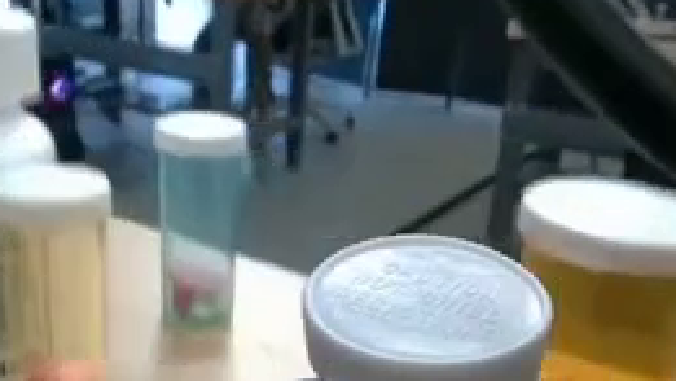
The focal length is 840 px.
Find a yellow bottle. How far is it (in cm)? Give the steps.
Location: (53, 198)
Edge pixels: (3, 296), (104, 296)
Apparent size = 104 - 3 = 101 px
Actual size ≈ 2.2 cm
Depth = focal length * actual size / apparent size = 840 * 2.2 / 101 = 18.3 cm
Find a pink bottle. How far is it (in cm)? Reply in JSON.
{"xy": [426, 312], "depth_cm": 9.1}
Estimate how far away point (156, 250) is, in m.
0.313
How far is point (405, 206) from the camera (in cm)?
325.7
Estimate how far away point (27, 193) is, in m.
0.177
